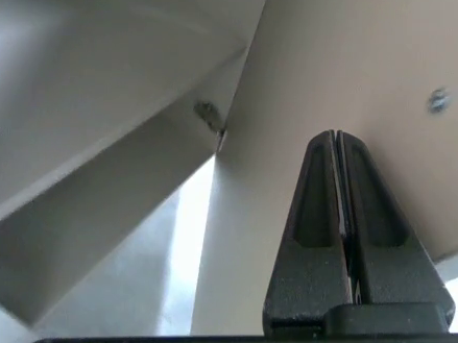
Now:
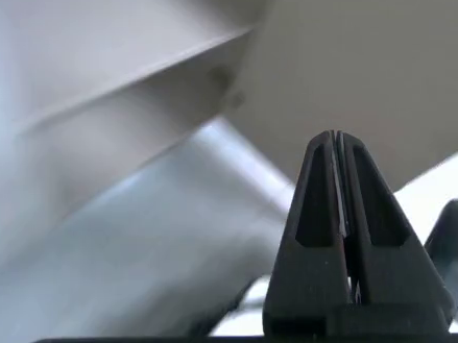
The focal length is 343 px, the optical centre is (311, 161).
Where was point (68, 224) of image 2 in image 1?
[54, 322]
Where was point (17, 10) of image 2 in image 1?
out of view
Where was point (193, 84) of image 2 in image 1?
[180, 125]
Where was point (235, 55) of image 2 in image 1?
[226, 84]
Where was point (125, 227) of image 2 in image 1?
[127, 309]
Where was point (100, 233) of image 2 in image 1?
[97, 323]
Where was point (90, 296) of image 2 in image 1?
out of view
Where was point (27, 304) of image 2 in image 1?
out of view
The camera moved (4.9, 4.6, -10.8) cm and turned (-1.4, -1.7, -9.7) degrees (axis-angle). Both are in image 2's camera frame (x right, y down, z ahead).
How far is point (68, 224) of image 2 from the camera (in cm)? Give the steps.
Match in image 1: (54, 322)
Lens distortion: small
Corrected for the turn = (54, 322) rotated by (1.4, 1.7, 9.7) degrees = (50, 265)
Shift in y = 265 − 224 = 41 px
Pixels from centre = 265 − 161 = 104 px
Depth = (focal length × move down − pixels from centre × move ahead) ÷ shift = (343 × 4.6 − 104 × (-10.8)) ÷ 41 = (1577.8 − (-1123.2)) ÷ 41 = 2701 ÷ 41 = 65.9 cm
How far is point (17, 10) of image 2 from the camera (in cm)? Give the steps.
Match in image 1: out of view, so can't triangulate
Depth ≈ 38.3 cm
